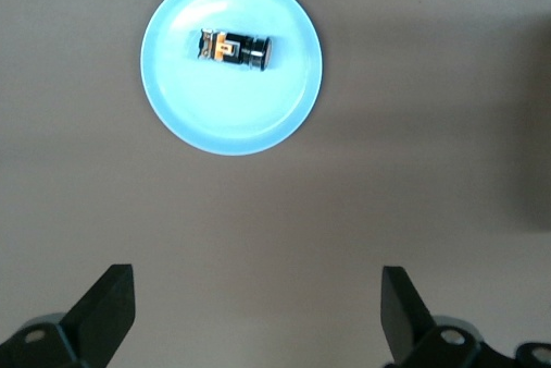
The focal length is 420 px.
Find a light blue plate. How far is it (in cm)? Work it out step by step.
Pixel: (223, 108)
Opposite edges: (141, 63), (321, 63)
Apparent size = 321 − 141 = 180 px
True size ≈ 18.3 cm
Distance = focal length × true size ÷ apparent size = 420 × 18.3 ÷ 180 = 42.7 cm
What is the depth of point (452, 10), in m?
0.436
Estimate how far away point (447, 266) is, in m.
0.515
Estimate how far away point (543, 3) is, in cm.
43.5
